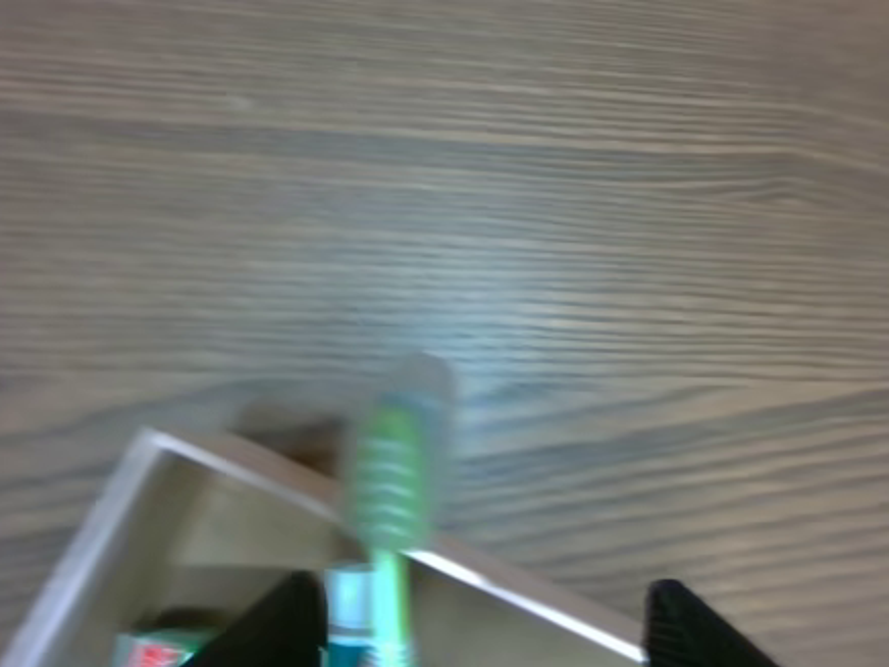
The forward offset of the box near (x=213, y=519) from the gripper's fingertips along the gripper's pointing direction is 11.0 cm.
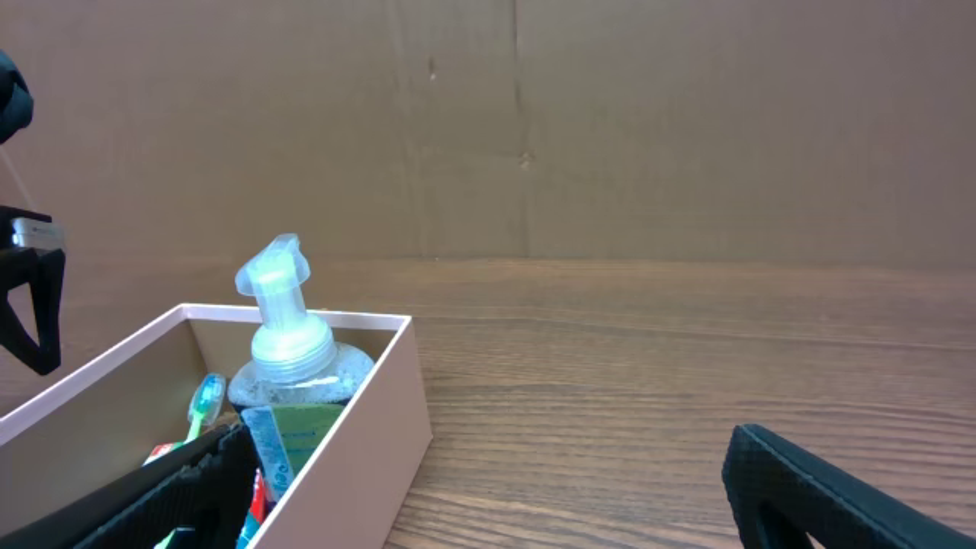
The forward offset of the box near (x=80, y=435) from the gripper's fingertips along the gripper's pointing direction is 16.1 cm.
